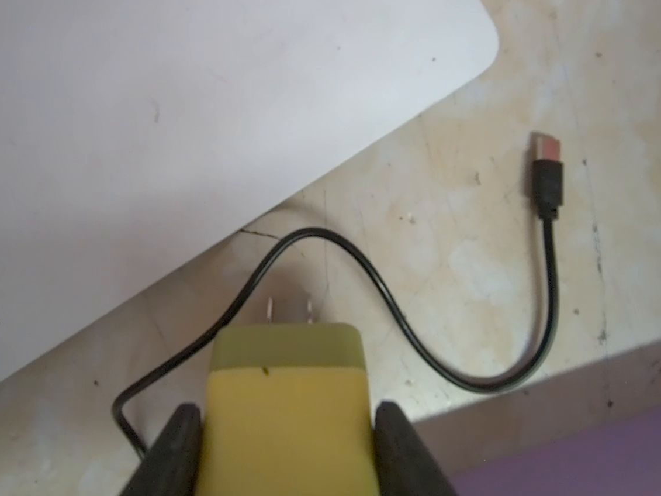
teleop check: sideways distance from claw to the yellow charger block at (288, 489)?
Right 0.001 m
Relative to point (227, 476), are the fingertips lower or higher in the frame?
Higher
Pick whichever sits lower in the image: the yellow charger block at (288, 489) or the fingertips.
The yellow charger block at (288, 489)
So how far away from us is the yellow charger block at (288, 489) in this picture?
Roughly 0.081 m
